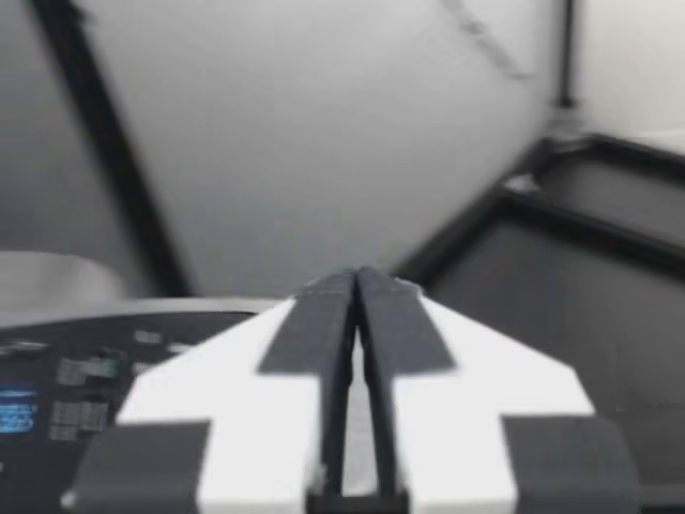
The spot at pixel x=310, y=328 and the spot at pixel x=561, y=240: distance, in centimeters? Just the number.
62.1
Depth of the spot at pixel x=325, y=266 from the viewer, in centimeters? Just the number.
59.7
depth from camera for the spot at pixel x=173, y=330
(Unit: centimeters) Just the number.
24.1
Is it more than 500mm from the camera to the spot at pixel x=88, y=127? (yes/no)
no
